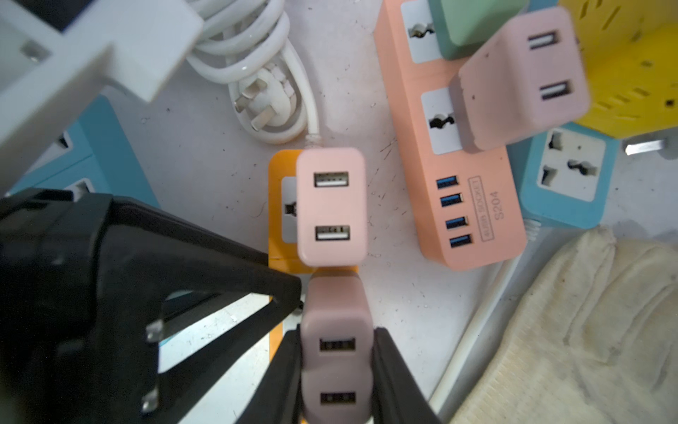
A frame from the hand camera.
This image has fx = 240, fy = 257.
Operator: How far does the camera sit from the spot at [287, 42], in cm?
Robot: 13.7 cm
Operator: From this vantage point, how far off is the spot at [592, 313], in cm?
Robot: 15.1 cm
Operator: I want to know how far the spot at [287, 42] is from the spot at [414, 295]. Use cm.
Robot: 16.8 cm
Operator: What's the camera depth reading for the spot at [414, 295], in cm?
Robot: 16.1 cm
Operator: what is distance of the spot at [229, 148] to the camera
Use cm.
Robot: 16.2 cm
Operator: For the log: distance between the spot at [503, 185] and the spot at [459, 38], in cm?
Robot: 7.6 cm
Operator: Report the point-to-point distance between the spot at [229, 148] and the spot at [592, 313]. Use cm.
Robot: 25.8 cm
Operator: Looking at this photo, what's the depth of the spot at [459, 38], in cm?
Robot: 11.8 cm
